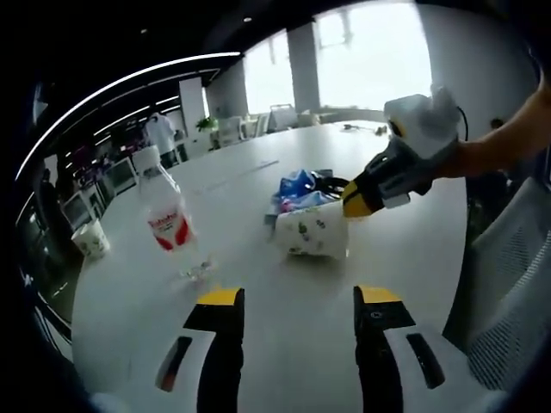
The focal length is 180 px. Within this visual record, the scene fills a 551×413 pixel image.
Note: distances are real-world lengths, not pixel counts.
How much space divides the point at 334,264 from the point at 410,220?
6.66 inches

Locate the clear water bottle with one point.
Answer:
(169,222)

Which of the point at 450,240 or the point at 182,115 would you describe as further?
the point at 182,115

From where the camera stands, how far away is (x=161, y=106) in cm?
361.5

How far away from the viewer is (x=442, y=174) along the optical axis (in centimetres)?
15.3

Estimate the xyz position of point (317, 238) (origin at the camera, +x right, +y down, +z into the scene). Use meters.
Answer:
(0.025, 0.029, 0.199)

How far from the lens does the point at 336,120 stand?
2248 mm

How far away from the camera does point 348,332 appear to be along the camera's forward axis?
0.474 feet

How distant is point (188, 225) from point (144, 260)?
7.43 inches

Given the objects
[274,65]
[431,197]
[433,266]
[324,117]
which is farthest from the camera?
[274,65]

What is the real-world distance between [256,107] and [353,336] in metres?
4.473

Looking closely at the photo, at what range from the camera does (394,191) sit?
17.7 centimetres

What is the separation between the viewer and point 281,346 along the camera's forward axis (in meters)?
0.140

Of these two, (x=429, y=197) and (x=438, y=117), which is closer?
(x=438, y=117)

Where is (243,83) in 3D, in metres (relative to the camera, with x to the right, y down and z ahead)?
(-1.265, -3.159, 3.561)

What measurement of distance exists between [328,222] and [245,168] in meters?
0.468

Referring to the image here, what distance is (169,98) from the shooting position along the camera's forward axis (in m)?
3.677

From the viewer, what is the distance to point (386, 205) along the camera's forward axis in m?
0.190
